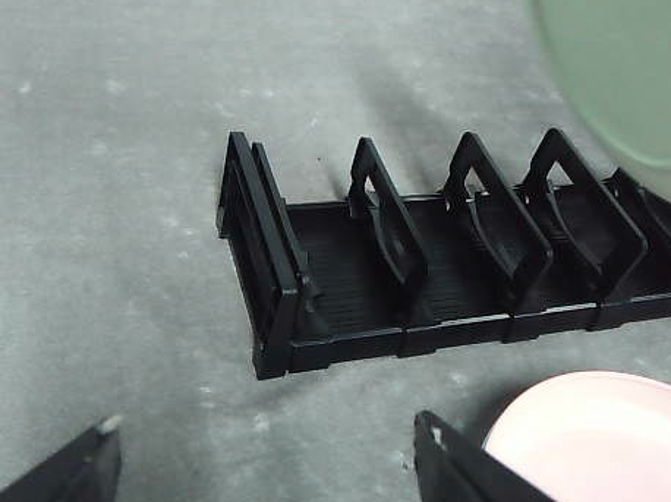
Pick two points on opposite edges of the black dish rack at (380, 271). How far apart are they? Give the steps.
Actual span ≈ 12.6 cm
Edge pixels: (460, 143), (488, 340)
Span in the image = √((488 - 460)² + (340 - 143)²) = 199 px
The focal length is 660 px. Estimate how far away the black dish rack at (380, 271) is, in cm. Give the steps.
Distance = focal length × actual span / span in the image = 660 × 12.6 / 199 = 41.8 cm
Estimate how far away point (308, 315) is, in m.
0.367
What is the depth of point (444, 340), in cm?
39.3
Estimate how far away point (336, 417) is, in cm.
36.0
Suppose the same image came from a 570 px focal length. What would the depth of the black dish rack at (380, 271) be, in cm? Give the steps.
Distance = focal length × actual span / span in the image = 570 × 12.6 / 199 = 36.1 cm
